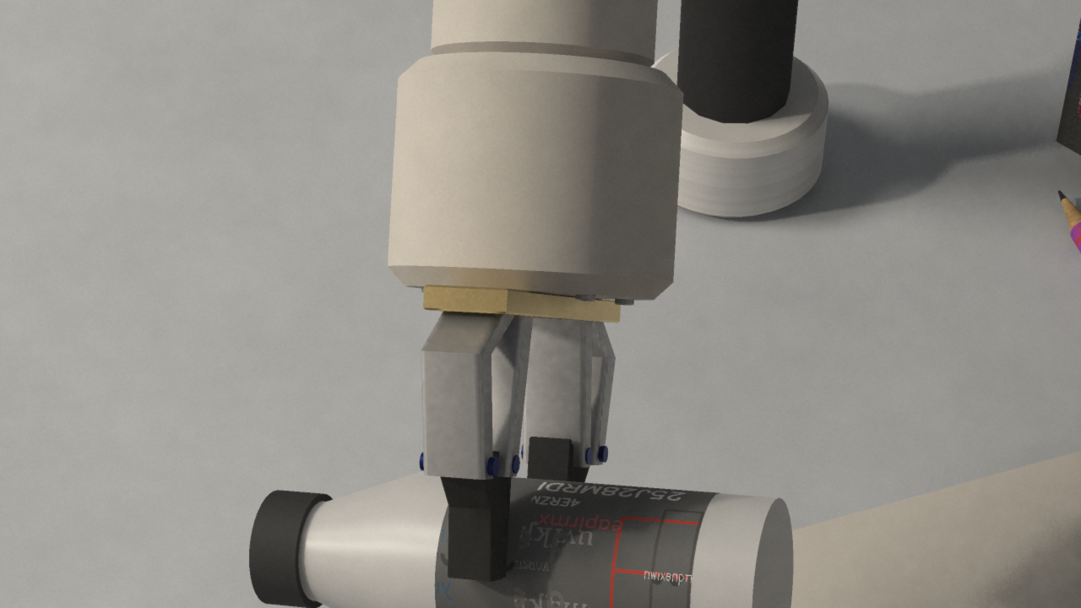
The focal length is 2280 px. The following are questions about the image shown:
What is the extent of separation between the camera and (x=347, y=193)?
835 millimetres

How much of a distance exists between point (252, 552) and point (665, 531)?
4.37 inches

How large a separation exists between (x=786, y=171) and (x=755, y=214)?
2.0 cm

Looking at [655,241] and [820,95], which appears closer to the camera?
[655,241]

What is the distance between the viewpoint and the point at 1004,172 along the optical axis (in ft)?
2.77

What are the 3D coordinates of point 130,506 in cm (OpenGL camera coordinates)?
(-13.0, -6.4, -72.3)

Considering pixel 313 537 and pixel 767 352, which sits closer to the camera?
pixel 313 537

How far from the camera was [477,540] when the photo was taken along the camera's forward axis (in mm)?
544

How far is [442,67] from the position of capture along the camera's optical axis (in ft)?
1.82

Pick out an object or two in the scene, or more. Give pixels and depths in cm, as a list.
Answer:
- bottle [545, 554]: 55.2 cm

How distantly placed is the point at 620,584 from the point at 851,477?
8.04 inches

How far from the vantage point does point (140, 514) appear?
721 mm

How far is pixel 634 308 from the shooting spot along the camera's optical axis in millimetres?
790

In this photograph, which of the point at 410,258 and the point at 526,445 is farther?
the point at 526,445

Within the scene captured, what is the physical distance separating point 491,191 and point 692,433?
0.22 meters

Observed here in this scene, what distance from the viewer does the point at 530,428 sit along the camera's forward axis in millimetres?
604

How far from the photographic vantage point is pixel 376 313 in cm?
78.9

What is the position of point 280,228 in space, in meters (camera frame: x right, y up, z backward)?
(-0.094, 0.027, -0.821)
